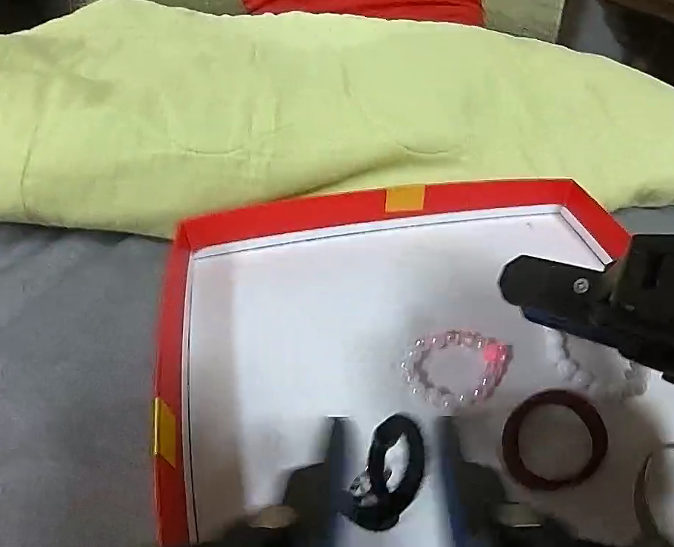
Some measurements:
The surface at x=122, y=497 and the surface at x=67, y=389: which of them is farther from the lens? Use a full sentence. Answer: From the camera's viewpoint, the farther of the surface at x=122, y=497 and the surface at x=67, y=389 is the surface at x=67, y=389.
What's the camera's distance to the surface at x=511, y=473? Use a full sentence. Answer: From the look of it, the surface at x=511, y=473 is 15.5 cm from the camera.
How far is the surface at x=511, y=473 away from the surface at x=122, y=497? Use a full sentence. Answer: The distance from the surface at x=511, y=473 to the surface at x=122, y=497 is 16.1 cm.
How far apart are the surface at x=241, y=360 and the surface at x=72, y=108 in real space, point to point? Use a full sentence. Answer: The direct distance between the surface at x=241, y=360 and the surface at x=72, y=108 works out to 19.2 cm.
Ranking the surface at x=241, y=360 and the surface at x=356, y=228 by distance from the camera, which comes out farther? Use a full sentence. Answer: Looking at the surface at x=241, y=360 and the surface at x=356, y=228, the one further back is the surface at x=356, y=228.
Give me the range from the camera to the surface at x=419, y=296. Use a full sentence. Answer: The surface at x=419, y=296 lies at roughly 23.6 cm from the camera.
